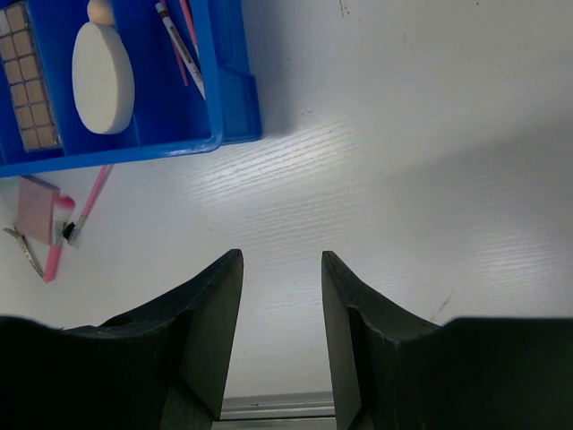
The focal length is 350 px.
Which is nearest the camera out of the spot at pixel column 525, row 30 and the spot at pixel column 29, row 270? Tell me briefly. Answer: The spot at pixel column 525, row 30 is the nearer one.
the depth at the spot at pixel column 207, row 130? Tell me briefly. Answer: 329 mm or so.
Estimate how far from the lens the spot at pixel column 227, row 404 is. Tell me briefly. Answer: Close to 410 mm.
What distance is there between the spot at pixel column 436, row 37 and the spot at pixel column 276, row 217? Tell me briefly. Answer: The distance is about 197 mm.
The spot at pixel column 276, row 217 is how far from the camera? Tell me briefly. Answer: Roughly 333 mm.
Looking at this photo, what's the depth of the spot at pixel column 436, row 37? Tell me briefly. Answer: About 259 mm from the camera.
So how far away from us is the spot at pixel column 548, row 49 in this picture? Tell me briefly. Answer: Estimated at 240 mm.
